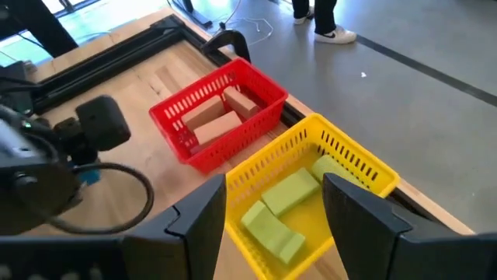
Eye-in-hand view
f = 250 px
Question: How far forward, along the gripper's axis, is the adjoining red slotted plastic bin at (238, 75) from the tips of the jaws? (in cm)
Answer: 29.5 centimeters.

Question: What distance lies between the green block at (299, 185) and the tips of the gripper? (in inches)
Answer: 7.0 inches.

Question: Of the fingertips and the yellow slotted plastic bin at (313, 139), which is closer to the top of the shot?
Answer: The yellow slotted plastic bin at (313, 139).

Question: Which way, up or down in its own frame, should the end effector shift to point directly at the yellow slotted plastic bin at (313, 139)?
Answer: Down.

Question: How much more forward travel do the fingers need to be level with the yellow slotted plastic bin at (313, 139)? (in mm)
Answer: 190 millimeters.

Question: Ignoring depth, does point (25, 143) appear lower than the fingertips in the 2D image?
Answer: No.

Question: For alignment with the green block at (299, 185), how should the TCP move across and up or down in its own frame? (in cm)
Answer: Right: 4.1 centimeters, down: 8.9 centimeters.

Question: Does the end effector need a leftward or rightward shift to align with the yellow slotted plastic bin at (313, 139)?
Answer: Right.

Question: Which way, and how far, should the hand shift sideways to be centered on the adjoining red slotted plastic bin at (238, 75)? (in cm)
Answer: Left: 3.2 centimeters.

